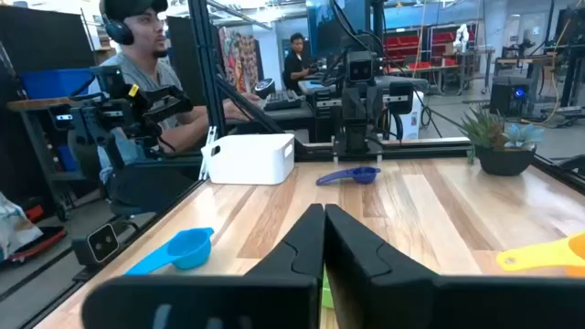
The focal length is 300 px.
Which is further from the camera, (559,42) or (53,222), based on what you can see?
(559,42)

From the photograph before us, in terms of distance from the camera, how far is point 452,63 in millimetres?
4424

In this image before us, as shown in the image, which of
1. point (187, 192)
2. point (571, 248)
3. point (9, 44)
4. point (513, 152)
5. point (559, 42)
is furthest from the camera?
point (559, 42)

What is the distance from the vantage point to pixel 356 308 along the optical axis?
68 millimetres

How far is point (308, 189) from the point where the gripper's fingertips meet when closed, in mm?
502

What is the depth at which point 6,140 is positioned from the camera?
2.26 meters

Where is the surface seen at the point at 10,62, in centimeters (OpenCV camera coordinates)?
(-217.4, -79.3, 225.0)

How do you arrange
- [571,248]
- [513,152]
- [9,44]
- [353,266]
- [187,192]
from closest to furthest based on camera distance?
[353,266], [571,248], [513,152], [187,192], [9,44]

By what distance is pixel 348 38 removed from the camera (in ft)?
1.99

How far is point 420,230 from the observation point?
434 mm

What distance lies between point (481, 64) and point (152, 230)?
5.08 m

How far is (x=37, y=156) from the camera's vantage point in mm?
2438

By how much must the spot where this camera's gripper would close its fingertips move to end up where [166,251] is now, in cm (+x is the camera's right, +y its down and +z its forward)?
(-18.4, 9.8, 29.2)

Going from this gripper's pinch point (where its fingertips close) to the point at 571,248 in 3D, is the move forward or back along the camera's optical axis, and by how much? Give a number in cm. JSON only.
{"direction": "forward", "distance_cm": 19.8}

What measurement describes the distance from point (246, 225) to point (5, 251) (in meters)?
2.41

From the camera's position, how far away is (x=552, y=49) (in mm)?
3892

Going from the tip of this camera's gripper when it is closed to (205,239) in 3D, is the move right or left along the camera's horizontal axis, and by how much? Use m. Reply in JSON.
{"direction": "left", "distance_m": 0.137}

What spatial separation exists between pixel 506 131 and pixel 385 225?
319 millimetres

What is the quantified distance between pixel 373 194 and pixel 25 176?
2.94 m

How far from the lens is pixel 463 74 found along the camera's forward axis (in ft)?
14.53

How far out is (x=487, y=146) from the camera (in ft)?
1.90

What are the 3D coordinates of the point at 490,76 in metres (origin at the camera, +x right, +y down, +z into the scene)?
(2.851, -1.313, 4.284)

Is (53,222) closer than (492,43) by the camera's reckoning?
Yes

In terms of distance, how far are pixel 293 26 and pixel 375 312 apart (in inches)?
161.26

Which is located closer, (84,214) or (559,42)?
(84,214)

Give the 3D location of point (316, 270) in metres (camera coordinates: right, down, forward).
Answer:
(0.005, 0.022, 0.061)

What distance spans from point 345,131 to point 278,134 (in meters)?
0.17
